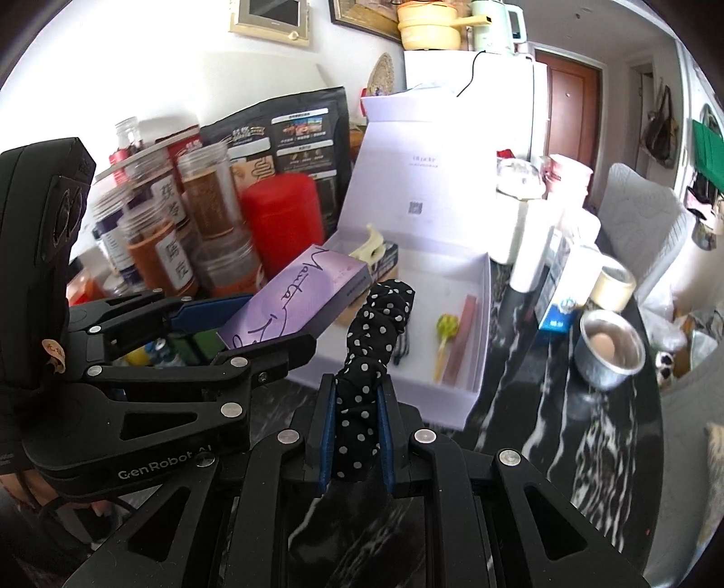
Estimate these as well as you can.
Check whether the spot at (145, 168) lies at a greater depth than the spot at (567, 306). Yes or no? No
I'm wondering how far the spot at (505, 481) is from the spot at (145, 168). My estimate is 37.5 centimeters.
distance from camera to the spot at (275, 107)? I'd say 32.9 centimeters.
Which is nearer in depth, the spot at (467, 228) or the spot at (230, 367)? The spot at (230, 367).
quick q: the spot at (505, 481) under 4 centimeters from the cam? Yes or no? No
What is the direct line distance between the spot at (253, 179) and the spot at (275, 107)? Estimated: 12.2 centimeters.
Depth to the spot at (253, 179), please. Looks like 38.0 centimeters.
